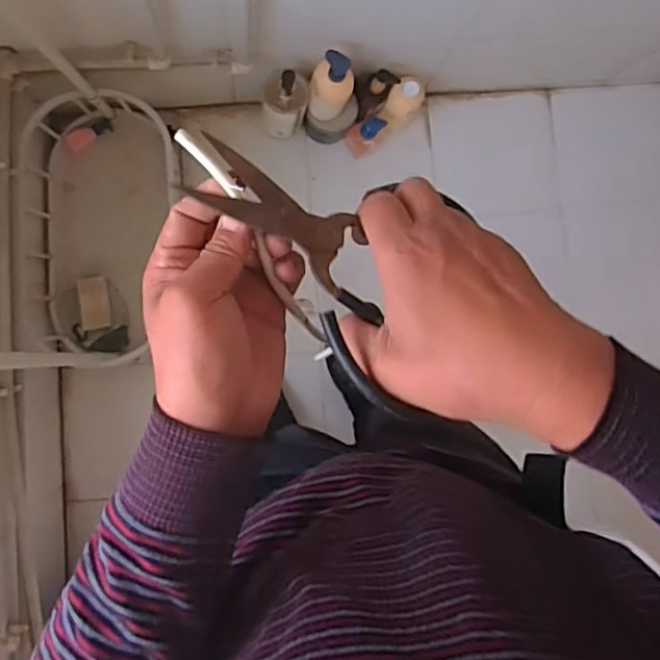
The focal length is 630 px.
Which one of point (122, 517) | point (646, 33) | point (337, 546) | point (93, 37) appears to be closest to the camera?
point (122, 517)

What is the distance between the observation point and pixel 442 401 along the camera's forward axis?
0.325 meters

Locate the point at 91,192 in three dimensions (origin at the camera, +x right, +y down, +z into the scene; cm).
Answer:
(-56.7, -32.7, 141.5)

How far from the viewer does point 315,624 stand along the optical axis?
0.345 m

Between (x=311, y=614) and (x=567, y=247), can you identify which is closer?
(x=311, y=614)

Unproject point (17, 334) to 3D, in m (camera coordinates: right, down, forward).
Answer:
(-0.574, 0.008, 1.112)

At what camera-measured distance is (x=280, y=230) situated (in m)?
0.353

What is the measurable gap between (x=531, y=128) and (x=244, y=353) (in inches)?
57.71

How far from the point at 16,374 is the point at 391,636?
966mm

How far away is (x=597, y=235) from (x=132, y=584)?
1.598m

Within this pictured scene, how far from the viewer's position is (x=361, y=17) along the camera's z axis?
1.139 metres

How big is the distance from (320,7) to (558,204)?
0.814 metres

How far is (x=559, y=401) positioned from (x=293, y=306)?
158mm

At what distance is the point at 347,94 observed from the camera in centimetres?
125.4

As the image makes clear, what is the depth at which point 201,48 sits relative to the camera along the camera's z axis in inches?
43.08

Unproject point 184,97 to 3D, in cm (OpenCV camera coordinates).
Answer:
(-34.0, -54.5, 139.3)

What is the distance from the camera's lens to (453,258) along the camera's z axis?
1.107ft

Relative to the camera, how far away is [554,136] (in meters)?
1.584

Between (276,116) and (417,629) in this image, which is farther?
(276,116)

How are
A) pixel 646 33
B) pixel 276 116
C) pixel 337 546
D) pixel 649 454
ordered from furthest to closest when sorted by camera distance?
pixel 646 33 > pixel 276 116 > pixel 337 546 > pixel 649 454

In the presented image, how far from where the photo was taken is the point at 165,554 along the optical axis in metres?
0.343

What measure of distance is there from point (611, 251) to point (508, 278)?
4.918 ft

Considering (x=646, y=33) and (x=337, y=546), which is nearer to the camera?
(x=337, y=546)
